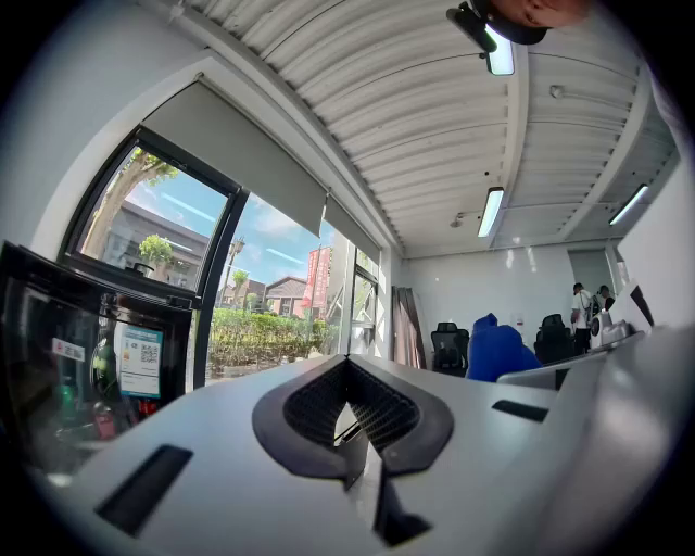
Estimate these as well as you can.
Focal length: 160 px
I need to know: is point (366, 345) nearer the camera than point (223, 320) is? no
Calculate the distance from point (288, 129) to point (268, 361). About 216 centimetres.
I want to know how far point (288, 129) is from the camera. It's roughly 114 centimetres from the lens.
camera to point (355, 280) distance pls 254 centimetres.
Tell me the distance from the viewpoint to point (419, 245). It's 367 centimetres away.
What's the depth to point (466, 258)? It's about 323 centimetres away.
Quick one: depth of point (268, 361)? Around 140 centimetres.
